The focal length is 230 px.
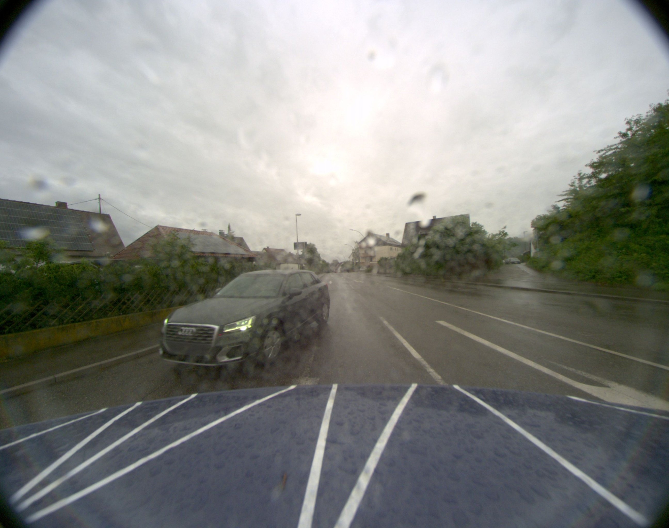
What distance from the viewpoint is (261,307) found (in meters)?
4.14

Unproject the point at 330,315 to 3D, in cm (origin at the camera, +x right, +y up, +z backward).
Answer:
(-14, -139, -668)

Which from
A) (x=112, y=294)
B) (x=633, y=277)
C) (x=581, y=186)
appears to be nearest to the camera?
(x=112, y=294)

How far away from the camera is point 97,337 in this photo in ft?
18.1

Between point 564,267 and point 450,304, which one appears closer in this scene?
point 450,304

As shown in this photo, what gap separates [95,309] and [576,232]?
30.1 metres

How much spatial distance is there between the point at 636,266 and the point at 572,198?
32.6 feet

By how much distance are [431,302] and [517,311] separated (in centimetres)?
298

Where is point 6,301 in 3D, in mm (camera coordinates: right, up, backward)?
(-6307, -666, -4500)

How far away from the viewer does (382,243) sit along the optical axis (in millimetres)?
68155

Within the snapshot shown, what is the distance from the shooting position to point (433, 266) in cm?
2321

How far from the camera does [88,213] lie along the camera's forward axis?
24.2 m

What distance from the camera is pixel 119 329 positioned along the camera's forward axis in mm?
5912

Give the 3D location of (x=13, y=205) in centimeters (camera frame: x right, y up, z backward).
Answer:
(-2716, 518, -1978)

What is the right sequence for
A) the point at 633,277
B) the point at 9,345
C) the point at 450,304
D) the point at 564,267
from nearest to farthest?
the point at 9,345 < the point at 450,304 < the point at 633,277 < the point at 564,267

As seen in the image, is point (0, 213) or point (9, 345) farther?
point (0, 213)

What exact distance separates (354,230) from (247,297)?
161 ft

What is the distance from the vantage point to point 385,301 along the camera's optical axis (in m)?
10.4

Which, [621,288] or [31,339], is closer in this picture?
[31,339]

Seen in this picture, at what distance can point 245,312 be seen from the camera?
3.84m

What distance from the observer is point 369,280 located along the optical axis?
2441 cm

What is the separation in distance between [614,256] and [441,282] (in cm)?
910

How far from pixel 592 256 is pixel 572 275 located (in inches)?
57.7
